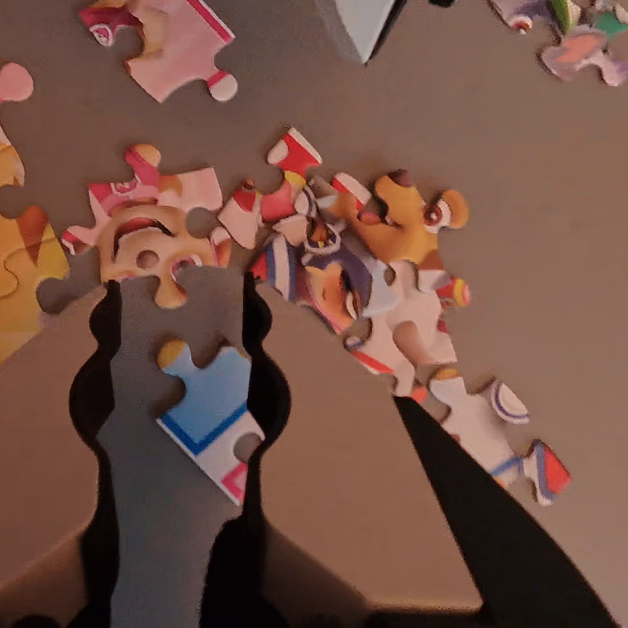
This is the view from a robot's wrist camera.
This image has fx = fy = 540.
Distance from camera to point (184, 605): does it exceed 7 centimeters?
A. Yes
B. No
A

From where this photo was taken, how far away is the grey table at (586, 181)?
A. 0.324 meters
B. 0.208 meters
B

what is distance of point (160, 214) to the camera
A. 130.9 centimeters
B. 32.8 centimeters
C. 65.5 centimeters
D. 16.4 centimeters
D

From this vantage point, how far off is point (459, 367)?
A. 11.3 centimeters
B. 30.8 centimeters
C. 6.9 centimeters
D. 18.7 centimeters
D

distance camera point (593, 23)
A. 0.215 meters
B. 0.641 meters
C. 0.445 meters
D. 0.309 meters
A

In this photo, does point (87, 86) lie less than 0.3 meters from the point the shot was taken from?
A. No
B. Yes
B

